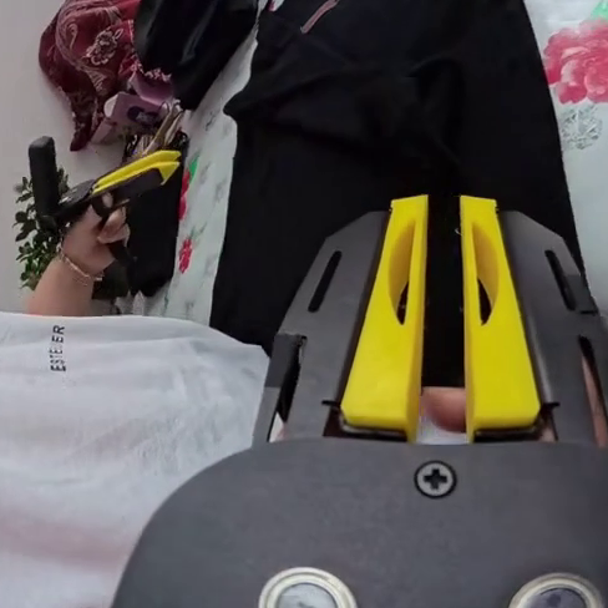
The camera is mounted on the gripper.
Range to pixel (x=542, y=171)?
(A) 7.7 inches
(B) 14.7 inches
(A) 7.7 inches
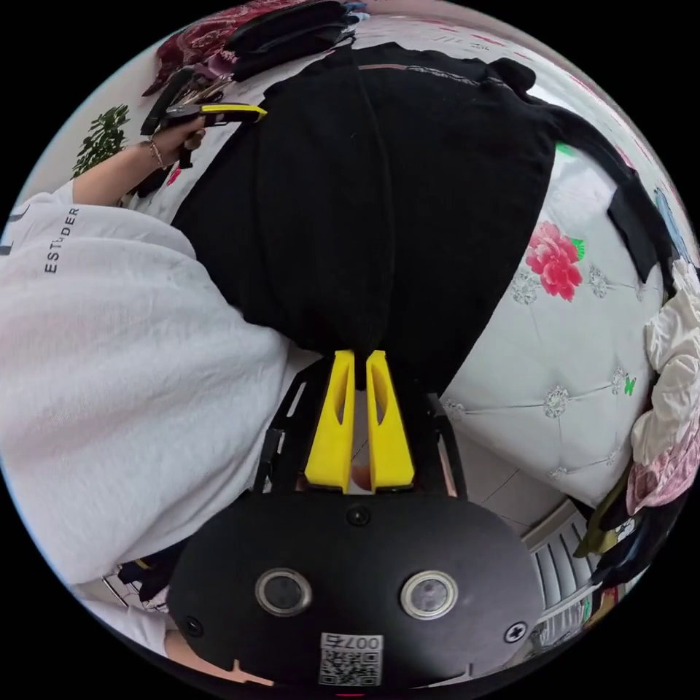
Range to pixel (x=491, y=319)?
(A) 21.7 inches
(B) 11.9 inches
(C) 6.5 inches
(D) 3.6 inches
(C) 6.5 inches
